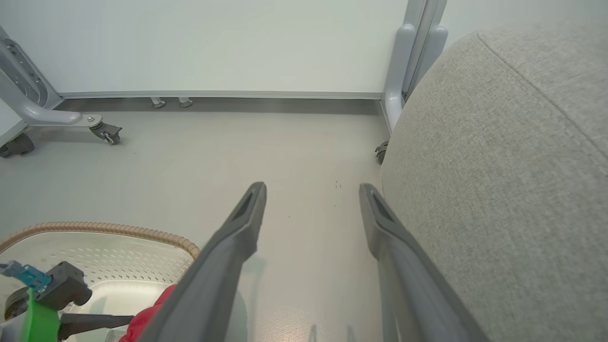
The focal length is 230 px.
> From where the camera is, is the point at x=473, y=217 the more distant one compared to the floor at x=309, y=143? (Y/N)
N
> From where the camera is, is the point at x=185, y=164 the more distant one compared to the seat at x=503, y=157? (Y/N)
Y
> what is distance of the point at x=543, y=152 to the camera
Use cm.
11.7 cm
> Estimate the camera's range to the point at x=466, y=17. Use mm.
456 mm
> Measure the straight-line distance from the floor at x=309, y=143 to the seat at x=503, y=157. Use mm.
466 mm
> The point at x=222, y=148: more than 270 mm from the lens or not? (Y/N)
Y
